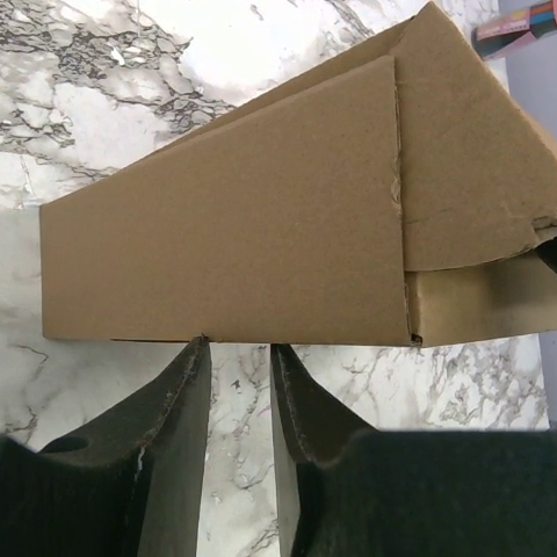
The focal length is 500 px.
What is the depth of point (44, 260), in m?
0.22
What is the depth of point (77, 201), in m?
0.20
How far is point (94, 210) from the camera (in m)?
0.19
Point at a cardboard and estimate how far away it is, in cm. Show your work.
Pixel: (332, 221)
Edge pixels: (330, 60), (330, 342)
Size in pixels = 342 − 60 = 282 px
True size ≈ 6.5 cm
Distance from the camera = focal length × true size / size in pixels = 500 × 6.5 / 282 = 11.5 cm
